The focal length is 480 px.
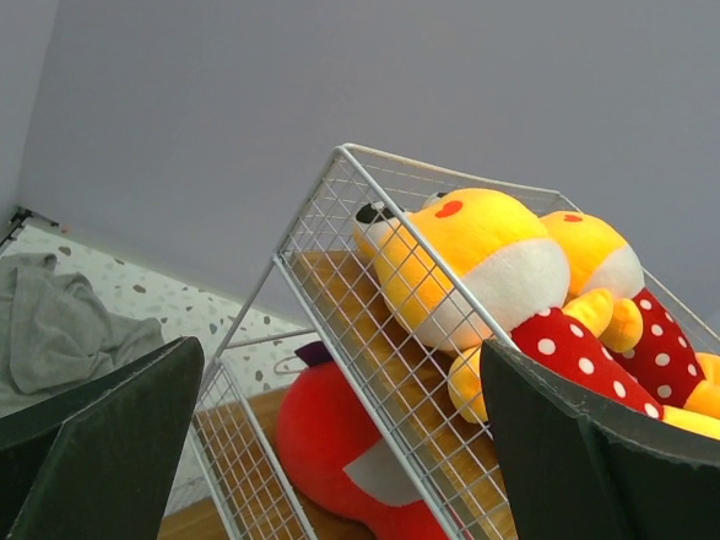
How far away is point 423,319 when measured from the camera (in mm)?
216

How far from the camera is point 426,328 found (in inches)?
8.53

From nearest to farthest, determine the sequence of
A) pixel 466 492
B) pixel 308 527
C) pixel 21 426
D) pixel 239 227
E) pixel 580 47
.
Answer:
pixel 21 426
pixel 466 492
pixel 308 527
pixel 580 47
pixel 239 227

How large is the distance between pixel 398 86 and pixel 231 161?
0.852ft

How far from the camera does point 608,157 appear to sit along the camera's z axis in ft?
2.37

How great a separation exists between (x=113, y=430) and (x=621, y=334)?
0.28 meters

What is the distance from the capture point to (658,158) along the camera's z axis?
727 mm

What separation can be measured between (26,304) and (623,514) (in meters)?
0.60

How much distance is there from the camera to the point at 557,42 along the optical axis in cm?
61.6

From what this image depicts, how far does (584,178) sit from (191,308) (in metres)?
0.65

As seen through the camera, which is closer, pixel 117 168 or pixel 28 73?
pixel 28 73

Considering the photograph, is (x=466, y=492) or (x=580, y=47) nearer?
(x=466, y=492)

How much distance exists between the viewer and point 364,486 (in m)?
0.30

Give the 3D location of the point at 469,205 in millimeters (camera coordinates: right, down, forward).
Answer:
(55, -32, 240)

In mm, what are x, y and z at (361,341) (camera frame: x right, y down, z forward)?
(1, 35, 237)

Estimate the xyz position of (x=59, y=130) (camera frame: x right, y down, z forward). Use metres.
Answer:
(-0.411, -0.190, 0.651)

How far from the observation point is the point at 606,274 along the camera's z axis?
30.9 centimetres

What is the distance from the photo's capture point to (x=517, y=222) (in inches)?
9.18

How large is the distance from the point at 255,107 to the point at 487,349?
0.59 meters

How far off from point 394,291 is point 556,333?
7.8 centimetres

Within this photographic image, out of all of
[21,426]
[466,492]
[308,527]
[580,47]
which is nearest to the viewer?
[21,426]

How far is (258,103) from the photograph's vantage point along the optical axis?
2.118 feet
